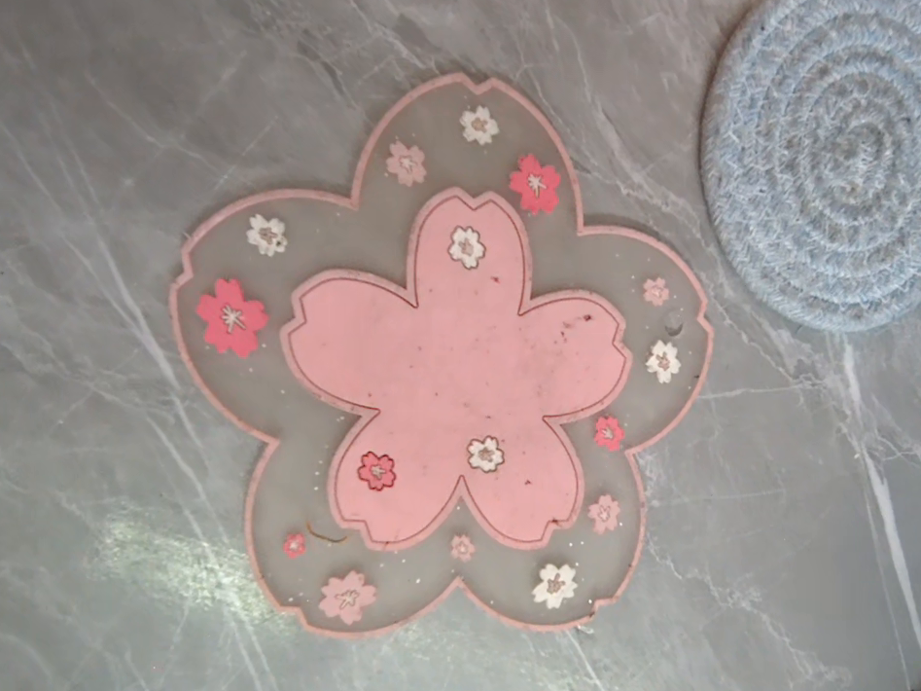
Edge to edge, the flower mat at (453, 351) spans 145mm.
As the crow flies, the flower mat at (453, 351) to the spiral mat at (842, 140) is 139mm.
